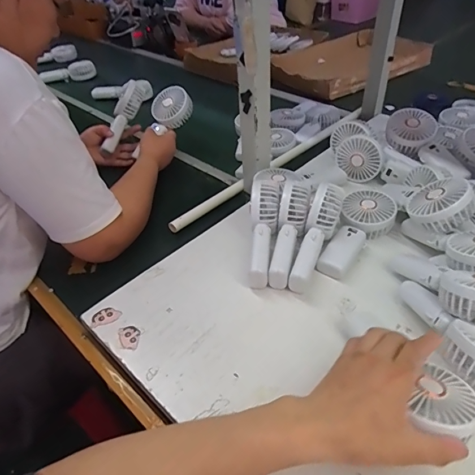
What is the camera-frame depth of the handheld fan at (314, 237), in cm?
58.3
